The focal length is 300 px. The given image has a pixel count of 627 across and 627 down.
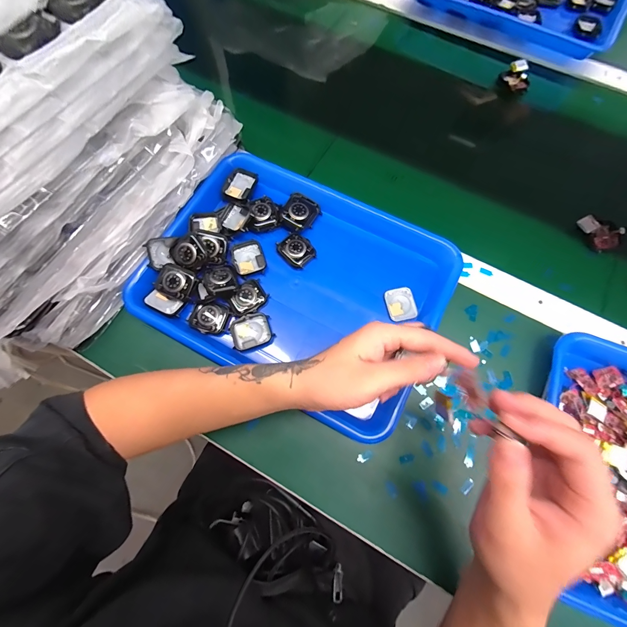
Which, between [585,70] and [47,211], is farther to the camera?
[585,70]

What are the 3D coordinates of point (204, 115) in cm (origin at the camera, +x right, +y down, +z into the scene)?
(-12.1, -22.0, 33.4)

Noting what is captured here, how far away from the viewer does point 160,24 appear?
0.888 feet

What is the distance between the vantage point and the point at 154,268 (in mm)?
352

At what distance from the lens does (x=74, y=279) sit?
0.304 meters

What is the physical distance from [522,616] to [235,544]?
12.38 inches

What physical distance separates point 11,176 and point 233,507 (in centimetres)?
44.2

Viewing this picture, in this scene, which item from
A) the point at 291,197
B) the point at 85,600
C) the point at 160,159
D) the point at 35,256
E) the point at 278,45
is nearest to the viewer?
the point at 85,600

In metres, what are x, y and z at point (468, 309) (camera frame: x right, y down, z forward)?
(0.187, -0.004, 0.361)

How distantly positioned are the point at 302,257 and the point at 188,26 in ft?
2.288

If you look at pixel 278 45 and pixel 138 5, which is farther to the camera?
pixel 278 45

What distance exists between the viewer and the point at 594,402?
312 millimetres

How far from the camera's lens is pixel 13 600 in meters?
0.195

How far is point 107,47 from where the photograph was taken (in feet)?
0.819

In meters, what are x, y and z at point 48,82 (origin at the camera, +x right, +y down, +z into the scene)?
(-0.202, -0.176, 0.228)

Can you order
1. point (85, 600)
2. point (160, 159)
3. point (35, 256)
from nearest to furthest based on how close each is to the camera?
point (85, 600) < point (35, 256) < point (160, 159)

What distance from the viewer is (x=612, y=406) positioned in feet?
1.027

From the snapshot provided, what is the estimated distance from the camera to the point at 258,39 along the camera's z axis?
0.645m

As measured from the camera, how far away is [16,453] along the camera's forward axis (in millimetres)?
231

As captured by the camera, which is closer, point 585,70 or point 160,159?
point 160,159

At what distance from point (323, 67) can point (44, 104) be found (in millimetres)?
664

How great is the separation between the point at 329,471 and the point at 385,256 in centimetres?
25.6

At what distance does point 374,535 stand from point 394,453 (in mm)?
81
